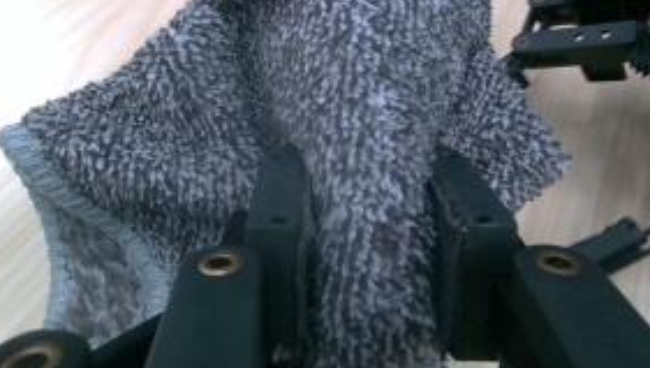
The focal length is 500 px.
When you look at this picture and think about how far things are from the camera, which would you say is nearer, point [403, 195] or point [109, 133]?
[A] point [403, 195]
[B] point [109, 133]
A
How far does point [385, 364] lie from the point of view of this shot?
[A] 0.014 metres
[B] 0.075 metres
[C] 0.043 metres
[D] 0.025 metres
B
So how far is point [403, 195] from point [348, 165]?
0.010 metres
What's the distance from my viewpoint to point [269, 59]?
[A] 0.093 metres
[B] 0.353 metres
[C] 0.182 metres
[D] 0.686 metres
A
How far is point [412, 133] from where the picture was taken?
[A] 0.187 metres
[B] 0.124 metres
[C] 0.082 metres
C
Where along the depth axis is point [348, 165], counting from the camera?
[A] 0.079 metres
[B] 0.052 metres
A
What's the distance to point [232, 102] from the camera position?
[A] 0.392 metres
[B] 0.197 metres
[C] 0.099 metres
C
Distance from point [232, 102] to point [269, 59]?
0.012 metres
